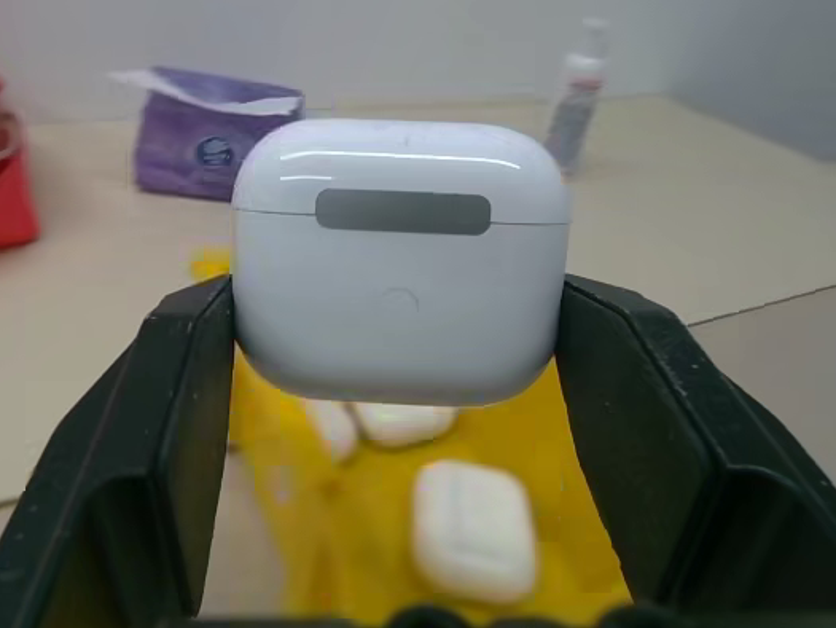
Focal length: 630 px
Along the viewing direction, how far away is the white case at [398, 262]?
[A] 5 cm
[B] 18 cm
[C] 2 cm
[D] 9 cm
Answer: [D]
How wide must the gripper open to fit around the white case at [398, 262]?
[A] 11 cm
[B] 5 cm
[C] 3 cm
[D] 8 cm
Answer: [B]
